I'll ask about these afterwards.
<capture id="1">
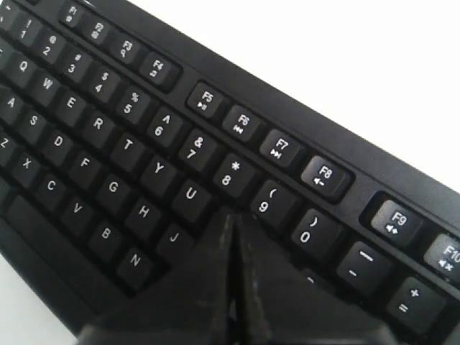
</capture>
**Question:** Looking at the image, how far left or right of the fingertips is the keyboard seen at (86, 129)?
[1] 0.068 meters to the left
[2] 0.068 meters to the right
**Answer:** 1

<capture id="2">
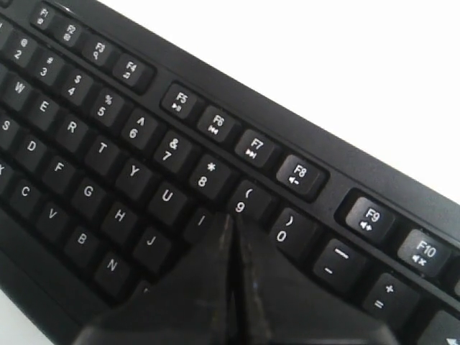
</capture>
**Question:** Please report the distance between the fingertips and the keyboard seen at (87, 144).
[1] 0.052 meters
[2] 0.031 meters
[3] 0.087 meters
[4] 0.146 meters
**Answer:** 3

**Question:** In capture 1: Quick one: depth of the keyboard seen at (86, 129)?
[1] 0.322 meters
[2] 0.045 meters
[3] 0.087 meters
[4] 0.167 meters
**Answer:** 4

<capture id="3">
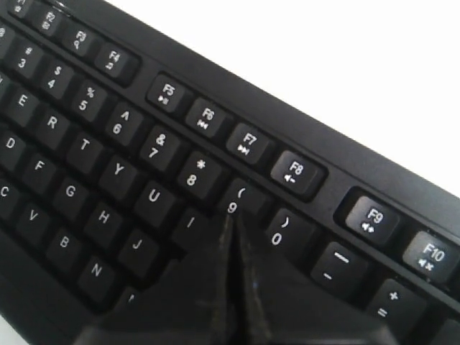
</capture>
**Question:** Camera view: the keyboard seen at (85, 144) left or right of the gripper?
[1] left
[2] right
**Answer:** 1

